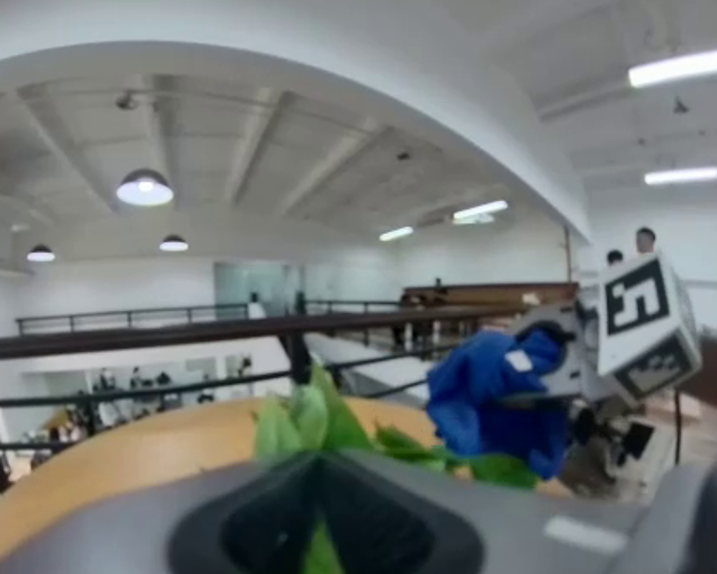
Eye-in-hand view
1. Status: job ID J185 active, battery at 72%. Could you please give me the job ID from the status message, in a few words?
J185
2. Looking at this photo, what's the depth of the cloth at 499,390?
0.22 m
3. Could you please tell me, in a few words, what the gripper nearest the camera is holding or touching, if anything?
Green leaves
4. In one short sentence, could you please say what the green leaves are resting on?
The green leaves are on the light-brown wooden table.
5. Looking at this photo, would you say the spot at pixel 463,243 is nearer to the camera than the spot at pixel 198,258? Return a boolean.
False
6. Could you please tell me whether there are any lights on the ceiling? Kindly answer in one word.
Yes
